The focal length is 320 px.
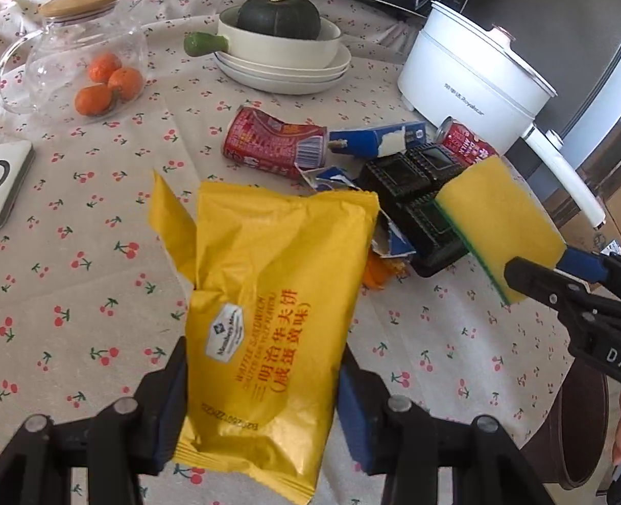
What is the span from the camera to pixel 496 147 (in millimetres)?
397

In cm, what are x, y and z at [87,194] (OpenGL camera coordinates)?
(-17.2, 4.8, -19.7)

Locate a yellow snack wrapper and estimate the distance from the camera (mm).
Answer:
(269, 313), 100 mm

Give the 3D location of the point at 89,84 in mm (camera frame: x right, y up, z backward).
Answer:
(-228, 189, -241)

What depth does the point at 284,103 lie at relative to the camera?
33.4cm

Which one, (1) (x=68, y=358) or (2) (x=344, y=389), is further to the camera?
(1) (x=68, y=358)

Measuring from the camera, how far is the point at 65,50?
6.94 inches

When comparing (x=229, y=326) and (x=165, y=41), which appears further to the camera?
(x=165, y=41)

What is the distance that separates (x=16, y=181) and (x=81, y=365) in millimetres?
168

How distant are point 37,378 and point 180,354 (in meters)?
0.128

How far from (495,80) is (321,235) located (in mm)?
388

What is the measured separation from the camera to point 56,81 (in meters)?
0.194

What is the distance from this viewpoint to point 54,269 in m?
0.161

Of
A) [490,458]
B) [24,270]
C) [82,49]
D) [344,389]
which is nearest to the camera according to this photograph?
[490,458]

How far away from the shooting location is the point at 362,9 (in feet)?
1.355

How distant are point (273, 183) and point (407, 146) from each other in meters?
0.133

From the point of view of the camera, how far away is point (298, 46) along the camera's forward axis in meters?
0.280

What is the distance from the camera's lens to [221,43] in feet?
0.920
